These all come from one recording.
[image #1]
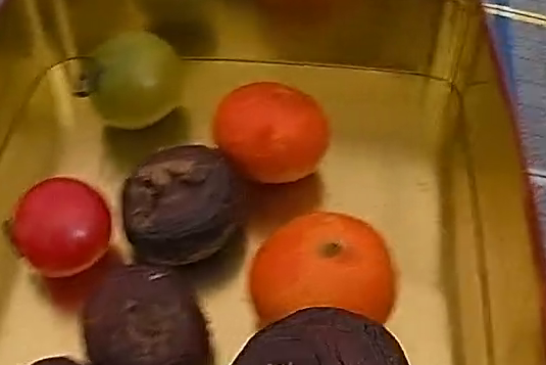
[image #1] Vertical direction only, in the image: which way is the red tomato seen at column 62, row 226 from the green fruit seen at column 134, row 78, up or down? down
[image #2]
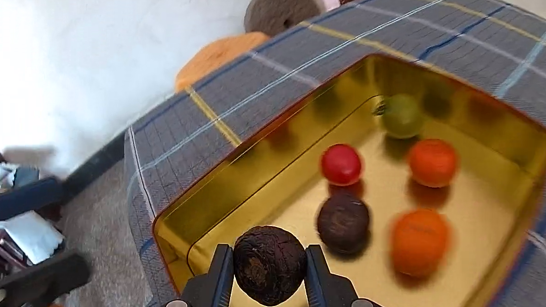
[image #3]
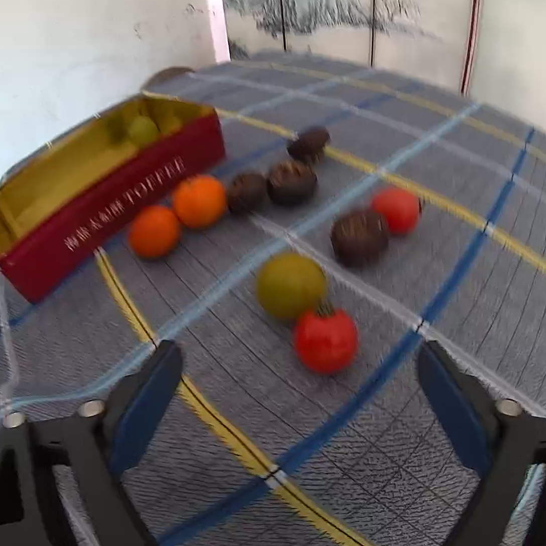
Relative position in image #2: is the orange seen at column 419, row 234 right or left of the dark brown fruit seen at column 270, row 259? right
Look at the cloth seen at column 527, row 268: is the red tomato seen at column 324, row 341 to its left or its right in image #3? left
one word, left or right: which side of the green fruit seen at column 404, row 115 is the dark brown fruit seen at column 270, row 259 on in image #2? left
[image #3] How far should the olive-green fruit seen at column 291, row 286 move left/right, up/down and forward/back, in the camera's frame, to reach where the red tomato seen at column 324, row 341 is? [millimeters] 15 millimeters right, 22 millimeters down, 17 millimeters back
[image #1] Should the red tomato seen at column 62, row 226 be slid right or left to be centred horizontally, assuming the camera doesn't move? right
